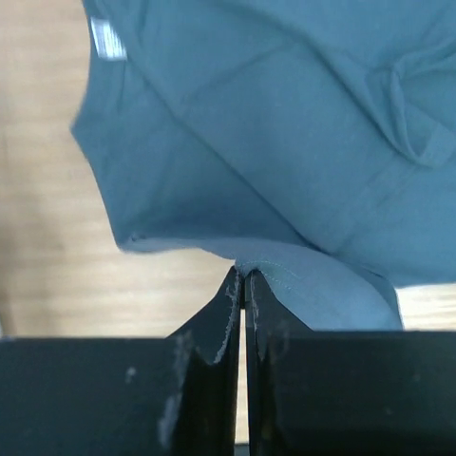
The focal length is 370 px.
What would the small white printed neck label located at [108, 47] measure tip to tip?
35mm, roughly.
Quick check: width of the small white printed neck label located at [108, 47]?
It measures about 22mm.
